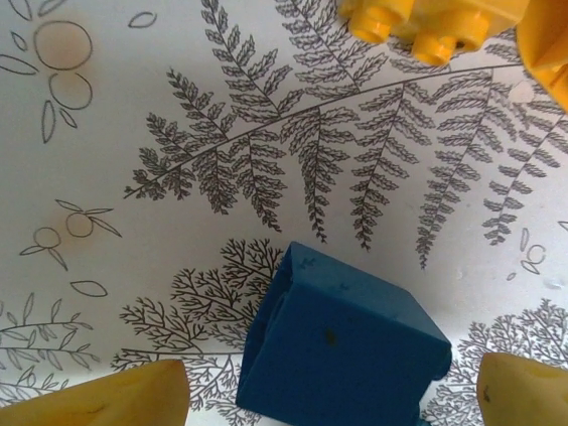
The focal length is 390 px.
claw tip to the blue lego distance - 0.015 meters
